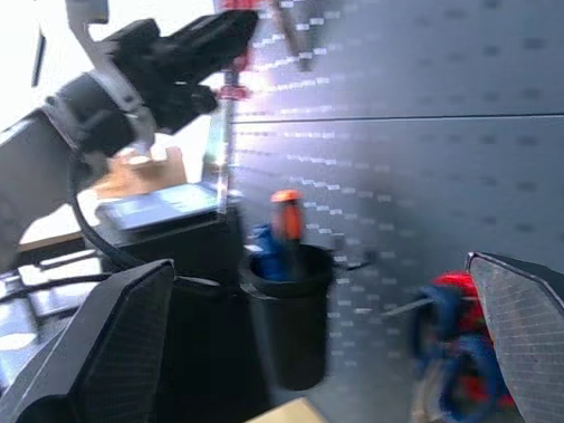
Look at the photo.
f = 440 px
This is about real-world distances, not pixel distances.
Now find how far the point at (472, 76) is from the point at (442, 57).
It comes to 1.0 in.
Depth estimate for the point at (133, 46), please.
10.4 in or so.
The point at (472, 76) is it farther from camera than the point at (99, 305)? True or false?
true
